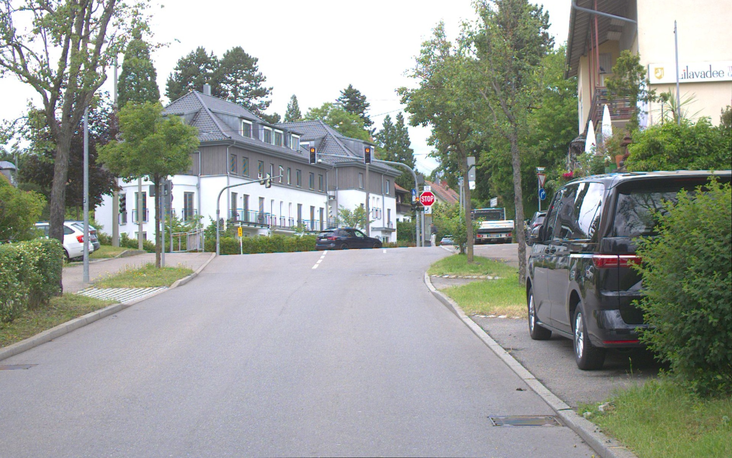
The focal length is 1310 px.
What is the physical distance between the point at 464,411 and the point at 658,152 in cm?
1584

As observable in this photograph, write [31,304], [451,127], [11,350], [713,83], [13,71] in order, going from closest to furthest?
1. [11,350]
2. [31,304]
3. [13,71]
4. [451,127]
5. [713,83]

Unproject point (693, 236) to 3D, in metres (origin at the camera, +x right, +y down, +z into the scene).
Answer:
(2.32, 0.08, 9.19)

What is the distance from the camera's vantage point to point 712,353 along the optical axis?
29.7 ft

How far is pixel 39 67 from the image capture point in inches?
843

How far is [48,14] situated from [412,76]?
13.7 m

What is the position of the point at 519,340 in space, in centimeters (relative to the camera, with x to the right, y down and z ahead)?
(190, 140, 1594)

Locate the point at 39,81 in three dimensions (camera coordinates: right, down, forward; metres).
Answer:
(-5.40, -2.36, 21.72)

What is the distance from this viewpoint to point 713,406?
906 cm

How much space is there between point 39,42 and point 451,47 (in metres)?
12.8

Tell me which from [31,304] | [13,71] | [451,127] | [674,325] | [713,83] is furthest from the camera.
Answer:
[713,83]

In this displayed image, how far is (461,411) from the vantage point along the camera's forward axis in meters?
10.5

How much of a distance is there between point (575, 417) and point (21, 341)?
9.14 metres

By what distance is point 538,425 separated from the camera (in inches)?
385

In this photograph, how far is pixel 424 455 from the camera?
8485 millimetres

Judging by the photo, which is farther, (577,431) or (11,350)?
(11,350)

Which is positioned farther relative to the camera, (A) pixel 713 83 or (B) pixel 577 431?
(A) pixel 713 83

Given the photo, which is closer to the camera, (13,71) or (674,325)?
(674,325)

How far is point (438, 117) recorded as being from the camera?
32.6 meters

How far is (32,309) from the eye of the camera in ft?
64.1

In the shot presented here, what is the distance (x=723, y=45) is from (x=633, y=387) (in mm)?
30485

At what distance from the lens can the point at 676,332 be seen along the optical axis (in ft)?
30.0

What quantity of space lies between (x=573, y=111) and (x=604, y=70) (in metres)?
17.9
